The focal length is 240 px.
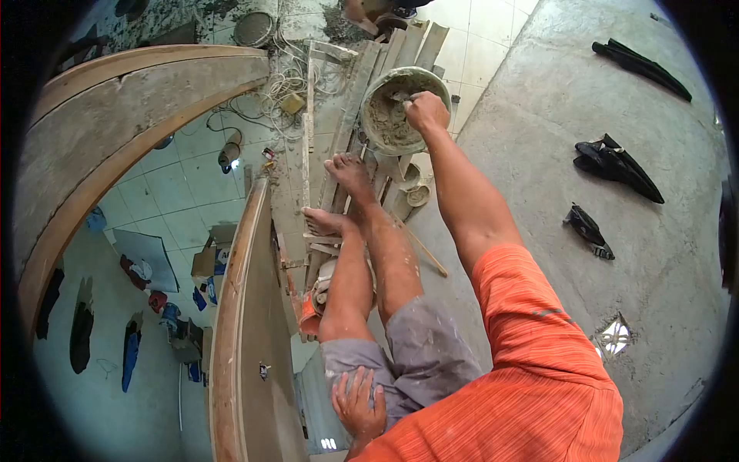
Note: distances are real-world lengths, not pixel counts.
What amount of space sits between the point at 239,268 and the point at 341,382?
2.881ft

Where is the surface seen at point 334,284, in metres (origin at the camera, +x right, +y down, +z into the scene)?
(-0.111, 0.135, 0.619)

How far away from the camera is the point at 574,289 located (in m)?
0.939

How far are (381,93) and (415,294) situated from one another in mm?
519

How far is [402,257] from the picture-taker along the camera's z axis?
0.523 m

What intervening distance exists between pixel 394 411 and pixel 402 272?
30.6 centimetres

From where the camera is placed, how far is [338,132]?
0.653m

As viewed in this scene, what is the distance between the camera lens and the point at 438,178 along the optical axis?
0.367 meters

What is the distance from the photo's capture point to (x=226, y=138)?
4.680 ft

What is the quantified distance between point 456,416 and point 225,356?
2.944ft

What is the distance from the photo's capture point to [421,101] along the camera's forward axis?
42.1 cm

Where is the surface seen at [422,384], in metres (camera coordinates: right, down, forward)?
(0.085, 0.275, 0.367)

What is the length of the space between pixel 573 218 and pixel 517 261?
121.4 cm

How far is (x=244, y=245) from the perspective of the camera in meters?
1.160

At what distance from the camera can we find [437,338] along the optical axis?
0.399 meters

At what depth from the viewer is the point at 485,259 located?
241 mm

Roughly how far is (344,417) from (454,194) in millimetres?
467

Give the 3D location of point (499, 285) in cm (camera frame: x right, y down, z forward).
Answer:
(12.4, 5.2, 21.3)
